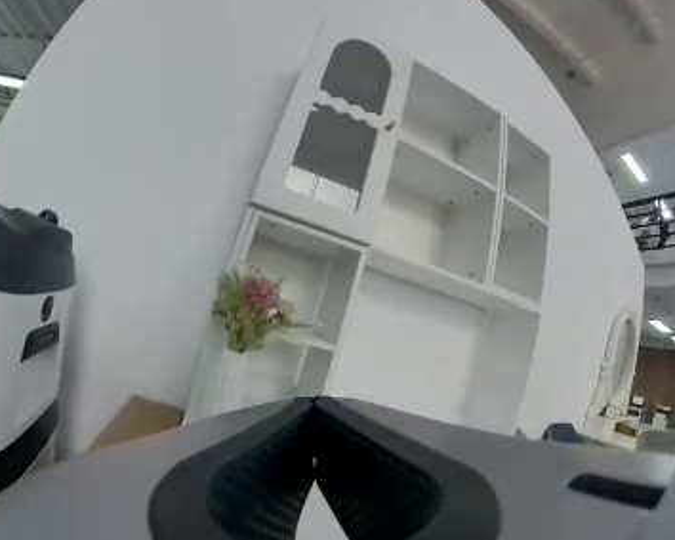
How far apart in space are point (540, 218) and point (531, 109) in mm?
901

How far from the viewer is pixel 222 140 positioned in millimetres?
813

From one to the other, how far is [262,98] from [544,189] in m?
1.091

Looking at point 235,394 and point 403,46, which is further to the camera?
point 403,46

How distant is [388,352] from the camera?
96.4cm

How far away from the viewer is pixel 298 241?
2.477 feet

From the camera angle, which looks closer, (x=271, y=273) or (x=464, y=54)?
(x=271, y=273)

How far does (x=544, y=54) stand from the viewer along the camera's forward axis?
11.155ft

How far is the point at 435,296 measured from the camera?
1.043 metres

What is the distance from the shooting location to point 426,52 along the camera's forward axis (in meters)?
1.109

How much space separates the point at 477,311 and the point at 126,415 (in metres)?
1.230

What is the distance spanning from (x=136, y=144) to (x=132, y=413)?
2.587 feet

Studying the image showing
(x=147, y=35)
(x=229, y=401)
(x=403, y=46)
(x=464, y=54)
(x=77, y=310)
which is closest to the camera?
(x=229, y=401)

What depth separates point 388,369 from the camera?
95.9cm

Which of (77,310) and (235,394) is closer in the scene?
(235,394)

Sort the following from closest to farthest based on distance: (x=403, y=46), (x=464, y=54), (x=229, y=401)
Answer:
(x=229, y=401) < (x=403, y=46) < (x=464, y=54)

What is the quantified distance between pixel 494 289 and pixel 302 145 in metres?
0.678

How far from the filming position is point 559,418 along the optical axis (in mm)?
1286

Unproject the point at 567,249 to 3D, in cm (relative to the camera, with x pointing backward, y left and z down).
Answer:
(-132.3, -121.6, -10.3)

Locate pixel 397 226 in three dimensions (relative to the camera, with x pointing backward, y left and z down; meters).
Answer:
(-0.998, -0.212, -0.153)

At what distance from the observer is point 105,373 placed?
0.668m

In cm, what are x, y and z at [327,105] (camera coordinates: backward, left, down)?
(-66.2, 2.1, -41.2)

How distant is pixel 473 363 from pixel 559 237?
832 mm
